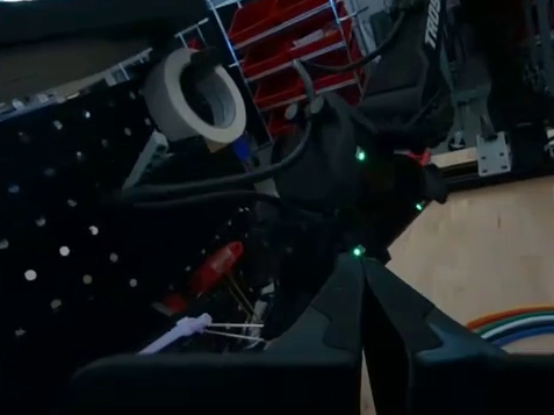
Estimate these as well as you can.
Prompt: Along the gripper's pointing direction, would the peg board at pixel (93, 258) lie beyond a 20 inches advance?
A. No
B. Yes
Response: A

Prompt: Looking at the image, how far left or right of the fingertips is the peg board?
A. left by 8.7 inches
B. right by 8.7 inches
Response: A

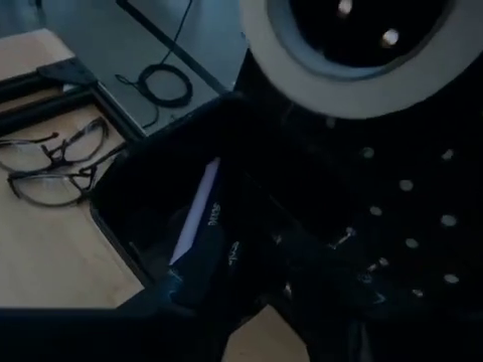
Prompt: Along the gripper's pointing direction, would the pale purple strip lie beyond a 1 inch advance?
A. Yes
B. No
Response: A

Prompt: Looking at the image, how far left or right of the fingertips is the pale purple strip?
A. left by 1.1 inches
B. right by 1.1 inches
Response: A

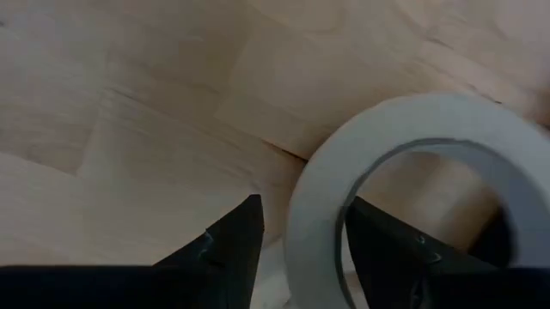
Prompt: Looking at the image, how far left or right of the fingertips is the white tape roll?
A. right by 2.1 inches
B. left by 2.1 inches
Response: A

